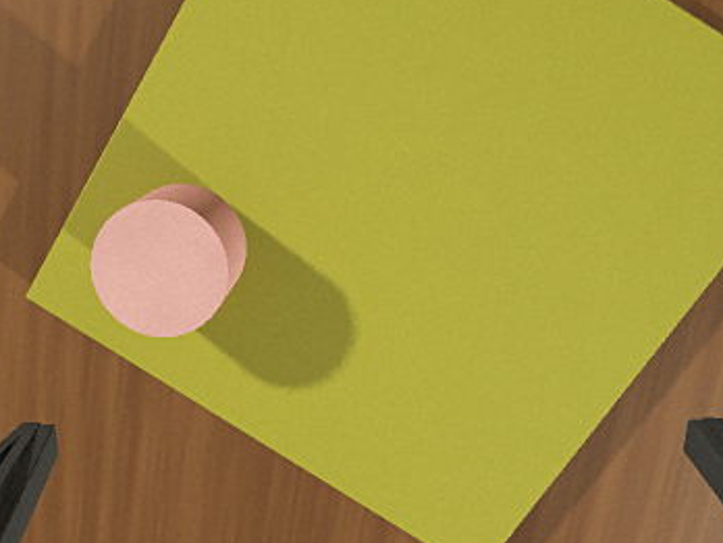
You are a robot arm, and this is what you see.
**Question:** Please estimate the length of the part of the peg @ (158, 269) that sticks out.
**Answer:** Roughly 3.2 centimeters.

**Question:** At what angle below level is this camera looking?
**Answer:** Roughly 76 degrees.

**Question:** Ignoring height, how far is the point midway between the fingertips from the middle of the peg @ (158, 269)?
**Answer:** Roughly 6.4 centimeters.

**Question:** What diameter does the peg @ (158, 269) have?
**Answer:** Roughly 4.0 centimeters.

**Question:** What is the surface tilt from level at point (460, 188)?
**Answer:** Roughly 0 degrees.

